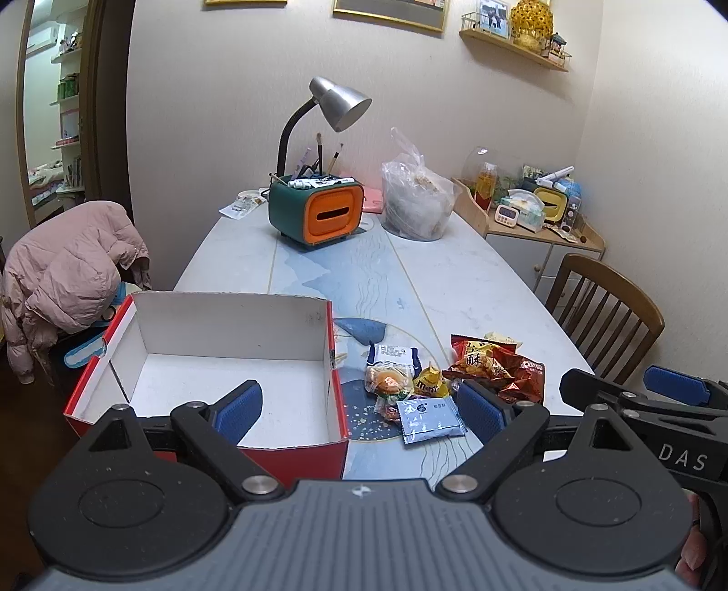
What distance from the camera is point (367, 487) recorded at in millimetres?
59

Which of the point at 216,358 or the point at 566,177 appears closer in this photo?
the point at 216,358

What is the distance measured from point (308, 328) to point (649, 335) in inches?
40.35

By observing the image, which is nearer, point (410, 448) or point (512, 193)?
point (410, 448)

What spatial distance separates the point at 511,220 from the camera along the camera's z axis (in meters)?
1.04

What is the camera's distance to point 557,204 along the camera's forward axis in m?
1.15

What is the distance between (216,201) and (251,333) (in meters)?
0.91

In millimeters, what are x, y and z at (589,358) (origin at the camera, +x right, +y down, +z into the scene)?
(847, 205, 1042)

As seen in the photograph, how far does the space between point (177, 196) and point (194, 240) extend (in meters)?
0.20

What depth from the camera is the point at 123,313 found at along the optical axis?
0.35 metres

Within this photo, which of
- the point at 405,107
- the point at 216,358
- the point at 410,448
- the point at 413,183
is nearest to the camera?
the point at 410,448

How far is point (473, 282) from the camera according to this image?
0.75 meters

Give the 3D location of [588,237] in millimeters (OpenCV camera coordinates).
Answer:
(929, -268, 1147)

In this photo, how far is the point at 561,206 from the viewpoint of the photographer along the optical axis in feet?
3.75

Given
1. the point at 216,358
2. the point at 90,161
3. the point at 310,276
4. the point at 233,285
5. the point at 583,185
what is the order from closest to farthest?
the point at 216,358 → the point at 233,285 → the point at 310,276 → the point at 583,185 → the point at 90,161

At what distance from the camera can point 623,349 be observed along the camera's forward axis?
88.3 centimetres

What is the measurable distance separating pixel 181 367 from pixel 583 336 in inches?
47.78

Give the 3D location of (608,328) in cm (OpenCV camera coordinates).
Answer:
(88.8, 8.9, 98.4)

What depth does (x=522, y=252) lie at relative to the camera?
1.05 metres

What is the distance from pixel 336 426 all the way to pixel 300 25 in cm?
117.9

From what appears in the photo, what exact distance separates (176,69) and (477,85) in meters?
1.09

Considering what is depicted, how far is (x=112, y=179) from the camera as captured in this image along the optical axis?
6.579 ft

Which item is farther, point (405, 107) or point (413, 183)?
point (405, 107)
